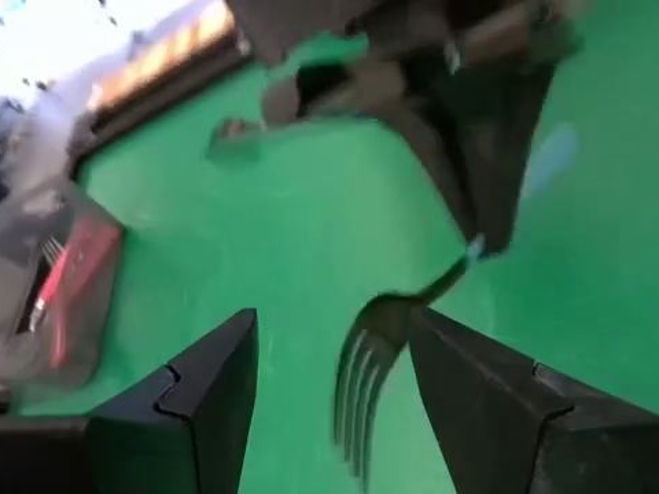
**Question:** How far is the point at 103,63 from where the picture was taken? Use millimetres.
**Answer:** 3031 millimetres

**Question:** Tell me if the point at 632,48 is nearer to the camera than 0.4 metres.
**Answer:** yes

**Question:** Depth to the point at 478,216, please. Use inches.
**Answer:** 6.7 inches

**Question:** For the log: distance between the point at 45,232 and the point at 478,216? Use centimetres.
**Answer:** 47.2 centimetres

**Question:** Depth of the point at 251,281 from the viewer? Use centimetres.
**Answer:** 32.8 centimetres

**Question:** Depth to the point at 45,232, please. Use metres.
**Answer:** 0.465 metres

